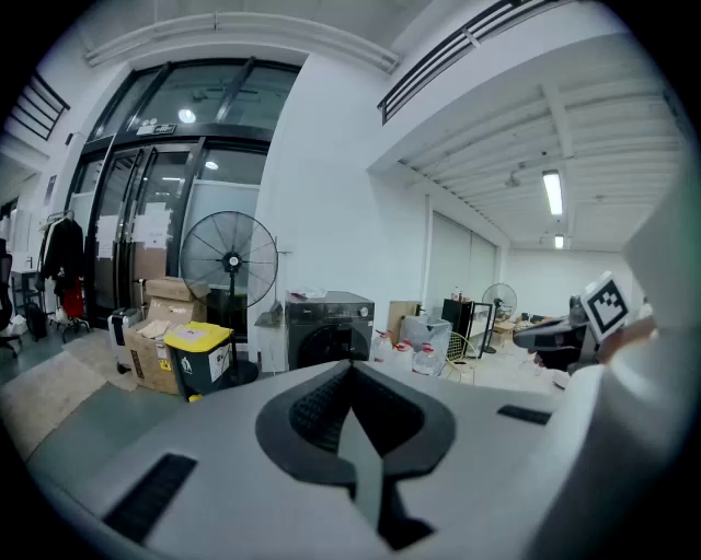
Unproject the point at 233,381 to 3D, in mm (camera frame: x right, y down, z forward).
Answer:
(-1038, 912, 1158)

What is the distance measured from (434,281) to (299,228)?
2.486 metres

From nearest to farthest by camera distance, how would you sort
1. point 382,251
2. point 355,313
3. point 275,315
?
point 355,313, point 275,315, point 382,251

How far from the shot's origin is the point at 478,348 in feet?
9.229

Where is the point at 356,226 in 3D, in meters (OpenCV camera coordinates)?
(0.077, -0.635, 1.934)

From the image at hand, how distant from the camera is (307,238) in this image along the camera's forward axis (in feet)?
5.578

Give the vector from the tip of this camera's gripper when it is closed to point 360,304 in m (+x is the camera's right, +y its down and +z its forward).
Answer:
(0.067, 0.122, 1.031)

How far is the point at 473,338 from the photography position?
2.925 metres

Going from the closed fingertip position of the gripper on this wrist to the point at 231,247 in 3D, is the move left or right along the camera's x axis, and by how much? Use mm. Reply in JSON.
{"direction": "left", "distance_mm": 975}

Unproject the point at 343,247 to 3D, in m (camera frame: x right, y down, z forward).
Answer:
(-0.077, -0.369, 1.883)

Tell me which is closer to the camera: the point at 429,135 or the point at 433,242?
the point at 429,135

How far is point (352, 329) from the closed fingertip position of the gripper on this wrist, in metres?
1.045

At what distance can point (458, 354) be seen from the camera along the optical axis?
2434 mm

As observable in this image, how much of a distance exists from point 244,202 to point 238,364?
5.915 feet

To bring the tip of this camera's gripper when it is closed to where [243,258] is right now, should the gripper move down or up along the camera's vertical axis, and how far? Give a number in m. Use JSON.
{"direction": "up", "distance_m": 0.242}

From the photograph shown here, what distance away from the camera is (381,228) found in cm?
209.1

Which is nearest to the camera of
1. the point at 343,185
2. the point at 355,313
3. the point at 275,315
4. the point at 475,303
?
the point at 355,313

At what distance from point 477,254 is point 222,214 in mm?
4998

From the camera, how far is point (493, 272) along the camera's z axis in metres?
4.262

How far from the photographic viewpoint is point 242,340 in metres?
1.738

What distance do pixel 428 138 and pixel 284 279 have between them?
6.636ft

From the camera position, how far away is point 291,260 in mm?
1652

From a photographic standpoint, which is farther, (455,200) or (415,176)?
(455,200)

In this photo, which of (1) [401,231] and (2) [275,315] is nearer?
(2) [275,315]

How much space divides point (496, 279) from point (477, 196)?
10.707ft

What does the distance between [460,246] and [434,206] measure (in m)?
1.299

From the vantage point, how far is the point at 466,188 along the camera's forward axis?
7.534 feet
